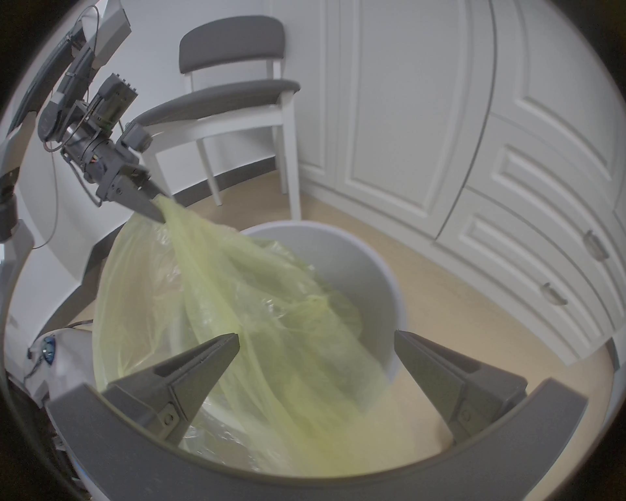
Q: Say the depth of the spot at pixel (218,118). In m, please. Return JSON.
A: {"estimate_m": 0.252}
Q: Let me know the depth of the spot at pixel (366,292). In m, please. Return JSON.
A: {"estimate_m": 0.196}
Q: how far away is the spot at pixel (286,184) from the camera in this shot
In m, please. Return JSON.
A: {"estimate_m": 0.763}
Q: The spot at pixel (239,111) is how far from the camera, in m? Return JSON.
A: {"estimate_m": 0.260}
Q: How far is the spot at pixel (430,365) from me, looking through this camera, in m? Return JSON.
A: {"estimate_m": 0.056}
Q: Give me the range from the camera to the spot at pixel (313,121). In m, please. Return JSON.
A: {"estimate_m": 0.512}
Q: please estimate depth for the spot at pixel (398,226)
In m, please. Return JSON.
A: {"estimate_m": 0.519}
